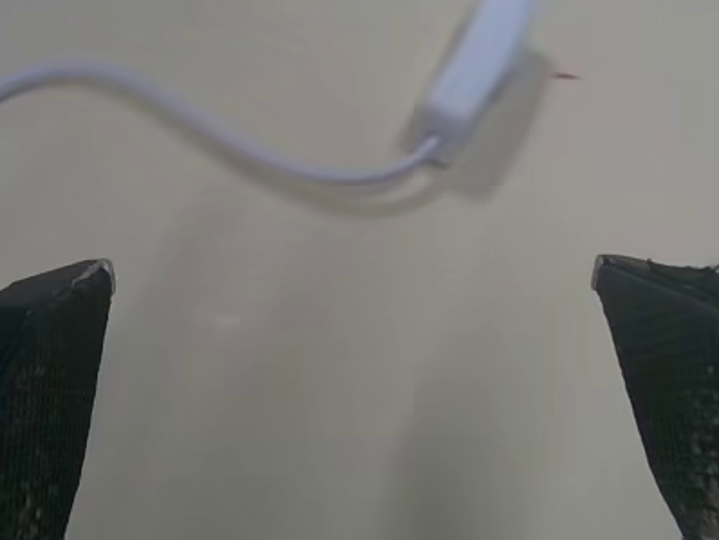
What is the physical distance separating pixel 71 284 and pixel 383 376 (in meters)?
0.095

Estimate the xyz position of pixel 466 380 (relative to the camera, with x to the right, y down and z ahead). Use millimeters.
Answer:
(24, 25, 167)

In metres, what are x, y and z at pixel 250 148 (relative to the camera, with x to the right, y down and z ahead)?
(-0.031, -0.034, 0.199)

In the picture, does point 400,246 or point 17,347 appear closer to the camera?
point 17,347

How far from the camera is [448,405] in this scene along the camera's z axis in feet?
0.535

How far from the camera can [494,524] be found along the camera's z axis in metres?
0.149

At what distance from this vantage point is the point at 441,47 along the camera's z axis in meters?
0.221

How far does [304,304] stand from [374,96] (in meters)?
0.071

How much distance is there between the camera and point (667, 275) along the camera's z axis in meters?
0.092

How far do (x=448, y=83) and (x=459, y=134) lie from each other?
17mm

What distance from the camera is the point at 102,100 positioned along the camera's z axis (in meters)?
0.202

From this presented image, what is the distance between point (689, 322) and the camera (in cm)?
8.3

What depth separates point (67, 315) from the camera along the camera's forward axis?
83mm

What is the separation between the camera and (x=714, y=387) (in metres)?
0.079

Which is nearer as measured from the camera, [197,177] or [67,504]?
[67,504]

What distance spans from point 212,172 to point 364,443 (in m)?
0.085

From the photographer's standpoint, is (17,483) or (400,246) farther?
(400,246)

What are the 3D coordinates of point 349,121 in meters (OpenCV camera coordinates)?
(-0.003, -0.043, 0.206)

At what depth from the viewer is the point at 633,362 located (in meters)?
0.097

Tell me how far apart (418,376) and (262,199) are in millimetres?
64

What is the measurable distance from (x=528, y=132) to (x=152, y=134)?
109 millimetres
